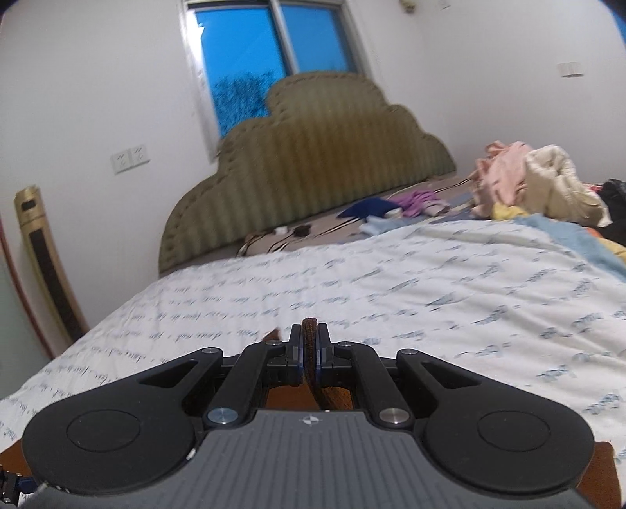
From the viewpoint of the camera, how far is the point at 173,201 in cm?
118.6

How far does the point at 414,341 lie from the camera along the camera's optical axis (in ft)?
1.102

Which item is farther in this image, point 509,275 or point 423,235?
point 423,235

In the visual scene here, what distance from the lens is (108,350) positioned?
1.439 feet

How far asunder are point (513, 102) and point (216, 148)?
191.3cm

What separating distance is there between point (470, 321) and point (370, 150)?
1.485m

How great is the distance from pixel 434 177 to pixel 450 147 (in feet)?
1.269

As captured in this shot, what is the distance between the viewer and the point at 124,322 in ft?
1.837

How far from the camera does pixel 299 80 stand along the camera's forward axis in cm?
133.0

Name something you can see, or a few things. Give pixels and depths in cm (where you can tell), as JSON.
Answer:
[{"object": "olive padded headboard", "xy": [313, 156], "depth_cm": 143.2}, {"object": "brown garment", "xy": [309, 340]}]

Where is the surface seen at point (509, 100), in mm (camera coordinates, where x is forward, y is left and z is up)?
(1410, -1370, 1108)

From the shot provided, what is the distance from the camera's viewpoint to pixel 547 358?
0.216 metres

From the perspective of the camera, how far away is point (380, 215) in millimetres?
1128

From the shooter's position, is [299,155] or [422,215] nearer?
[422,215]

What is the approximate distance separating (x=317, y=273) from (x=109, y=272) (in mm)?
1024

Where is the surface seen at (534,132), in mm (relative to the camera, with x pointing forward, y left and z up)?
(1354, -1492, 855)

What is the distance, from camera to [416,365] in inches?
3.10

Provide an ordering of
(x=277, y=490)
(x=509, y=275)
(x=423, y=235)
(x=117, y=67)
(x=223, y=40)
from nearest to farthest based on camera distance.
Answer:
1. (x=277, y=490)
2. (x=509, y=275)
3. (x=423, y=235)
4. (x=117, y=67)
5. (x=223, y=40)
